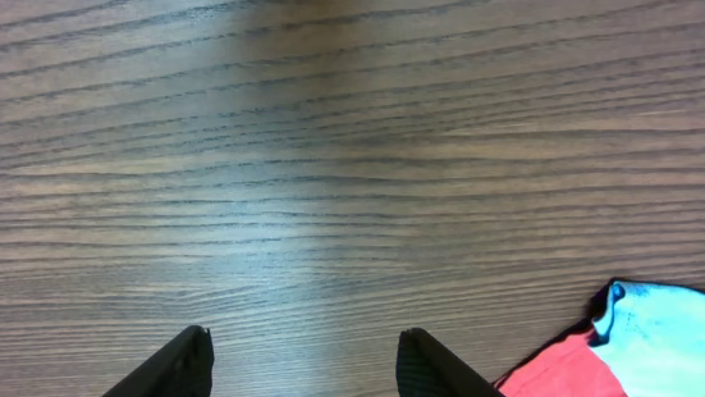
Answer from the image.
camera depth of the light blue garment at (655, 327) = 21cm.
the light blue garment left or right of hand = Right.
